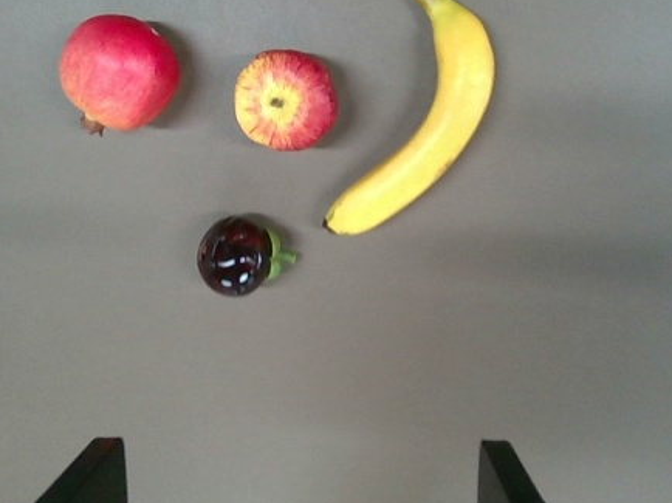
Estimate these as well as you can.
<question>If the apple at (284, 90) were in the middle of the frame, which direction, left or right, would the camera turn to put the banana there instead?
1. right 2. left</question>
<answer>1.</answer>
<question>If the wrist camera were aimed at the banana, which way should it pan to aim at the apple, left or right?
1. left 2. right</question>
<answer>1.</answer>
